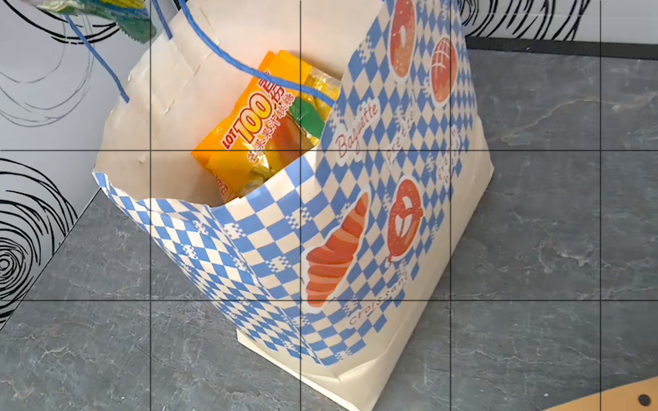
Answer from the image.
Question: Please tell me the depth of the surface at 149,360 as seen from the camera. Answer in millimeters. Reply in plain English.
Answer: Roughly 492 mm.

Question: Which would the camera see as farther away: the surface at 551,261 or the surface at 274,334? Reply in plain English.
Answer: The surface at 551,261 is farther.

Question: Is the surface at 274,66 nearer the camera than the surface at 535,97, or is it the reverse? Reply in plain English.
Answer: The surface at 274,66.

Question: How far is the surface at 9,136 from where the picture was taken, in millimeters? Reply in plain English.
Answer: Close to 594 mm.

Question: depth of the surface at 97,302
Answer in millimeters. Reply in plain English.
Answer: That's 555 mm.

